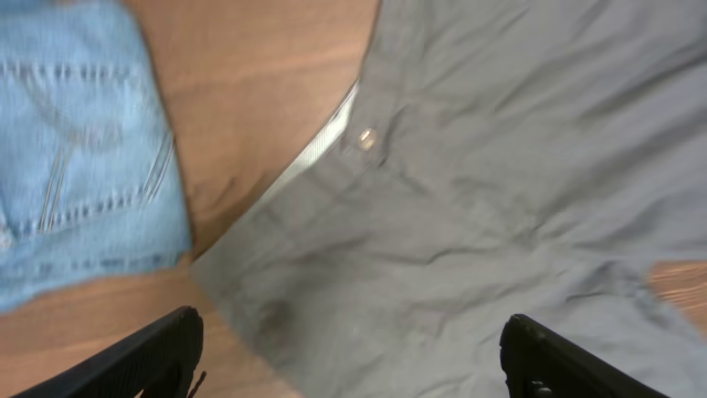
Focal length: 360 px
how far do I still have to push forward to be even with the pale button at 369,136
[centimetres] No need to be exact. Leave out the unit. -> 27
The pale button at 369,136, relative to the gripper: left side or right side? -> right
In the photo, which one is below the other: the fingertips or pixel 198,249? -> the fingertips
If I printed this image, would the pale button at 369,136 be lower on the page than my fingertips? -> no
